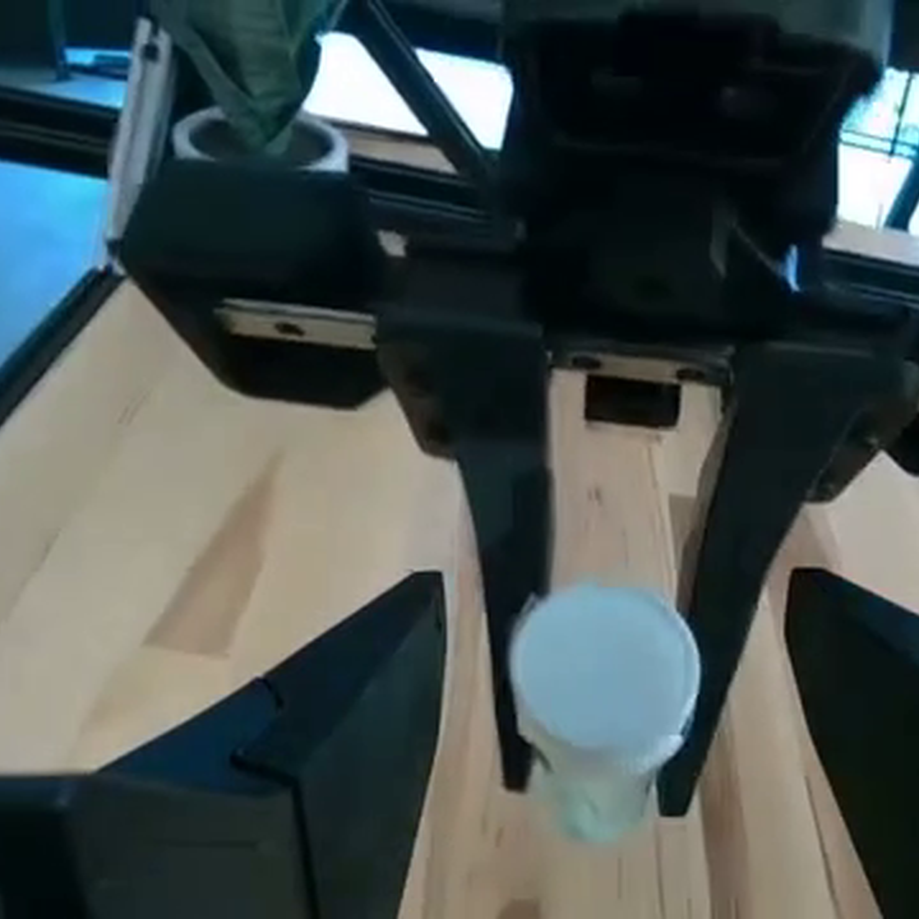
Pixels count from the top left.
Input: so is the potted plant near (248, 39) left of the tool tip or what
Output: yes
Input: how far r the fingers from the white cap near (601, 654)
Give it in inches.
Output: 0.3 in
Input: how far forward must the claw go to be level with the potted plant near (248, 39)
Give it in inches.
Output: 13.9 in
